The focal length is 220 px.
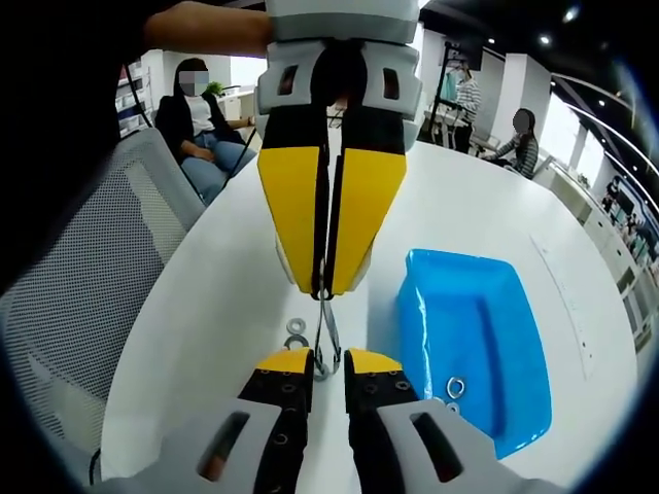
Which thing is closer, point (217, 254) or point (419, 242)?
point (217, 254)

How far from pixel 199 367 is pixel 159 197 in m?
0.233

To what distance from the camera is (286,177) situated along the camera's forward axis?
72mm

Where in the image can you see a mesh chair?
[94,268]

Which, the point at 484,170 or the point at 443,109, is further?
the point at 443,109

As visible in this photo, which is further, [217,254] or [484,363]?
[217,254]

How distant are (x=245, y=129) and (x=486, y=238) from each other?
1.455m

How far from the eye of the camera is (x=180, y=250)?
0.726ft

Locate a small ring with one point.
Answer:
(321, 362)

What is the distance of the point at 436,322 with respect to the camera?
176 millimetres

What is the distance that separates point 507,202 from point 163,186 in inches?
26.38

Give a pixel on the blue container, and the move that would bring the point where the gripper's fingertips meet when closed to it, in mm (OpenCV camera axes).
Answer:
(474, 320), offset (139, 8, 50)

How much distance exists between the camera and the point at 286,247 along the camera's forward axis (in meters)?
0.076

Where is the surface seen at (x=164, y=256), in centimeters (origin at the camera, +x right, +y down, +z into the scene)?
(-22.7, 0.7, 23.3)

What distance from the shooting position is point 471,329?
16.9 centimetres

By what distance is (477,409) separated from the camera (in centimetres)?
11.3

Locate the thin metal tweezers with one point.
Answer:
(327, 324)

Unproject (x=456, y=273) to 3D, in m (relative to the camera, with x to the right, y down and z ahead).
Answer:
(0.116, 0.020, 0.176)

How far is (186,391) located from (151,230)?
0.212m

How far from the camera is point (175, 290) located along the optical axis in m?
0.182

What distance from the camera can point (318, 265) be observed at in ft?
0.258
